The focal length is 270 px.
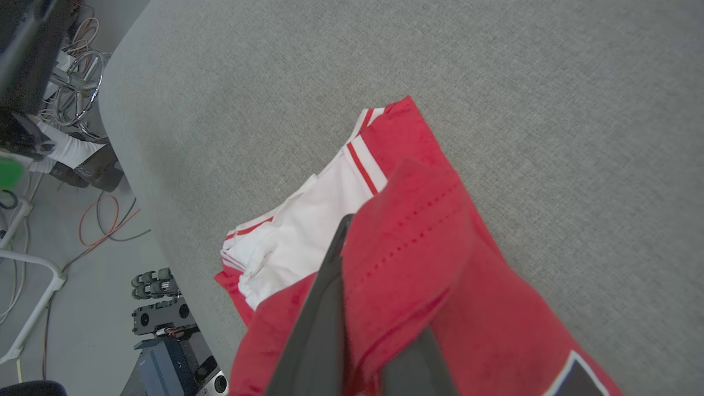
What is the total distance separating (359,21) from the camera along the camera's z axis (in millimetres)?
223

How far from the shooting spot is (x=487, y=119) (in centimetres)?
17.3

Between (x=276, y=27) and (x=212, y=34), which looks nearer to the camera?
(x=276, y=27)

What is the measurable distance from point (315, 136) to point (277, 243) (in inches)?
3.49

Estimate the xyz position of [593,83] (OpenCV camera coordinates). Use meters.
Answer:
(0.149, -0.069, 0.158)

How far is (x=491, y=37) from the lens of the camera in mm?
184

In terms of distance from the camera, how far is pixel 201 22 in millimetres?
307

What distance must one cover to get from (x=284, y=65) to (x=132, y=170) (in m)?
0.24

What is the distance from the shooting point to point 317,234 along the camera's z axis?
17.6cm

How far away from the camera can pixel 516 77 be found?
173 millimetres

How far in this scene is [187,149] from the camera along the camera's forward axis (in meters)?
0.28

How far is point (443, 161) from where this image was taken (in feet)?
0.56

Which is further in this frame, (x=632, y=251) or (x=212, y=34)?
(x=212, y=34)

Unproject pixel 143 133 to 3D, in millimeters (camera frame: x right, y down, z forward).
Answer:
(-247, -76, 320)

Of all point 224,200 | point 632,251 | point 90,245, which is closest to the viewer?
point 632,251

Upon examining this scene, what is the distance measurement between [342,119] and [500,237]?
0.14 m

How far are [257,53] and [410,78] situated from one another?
15.6 centimetres

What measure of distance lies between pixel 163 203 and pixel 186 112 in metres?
0.10

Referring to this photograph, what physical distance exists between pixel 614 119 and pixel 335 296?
191 mm

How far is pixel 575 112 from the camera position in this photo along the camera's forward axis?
15.8 cm

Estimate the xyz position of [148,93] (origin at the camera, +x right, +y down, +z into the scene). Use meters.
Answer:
(-0.246, -0.126, 0.325)

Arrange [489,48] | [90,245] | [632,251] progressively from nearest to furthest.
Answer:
[632,251]
[489,48]
[90,245]

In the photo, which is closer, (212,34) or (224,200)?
(224,200)
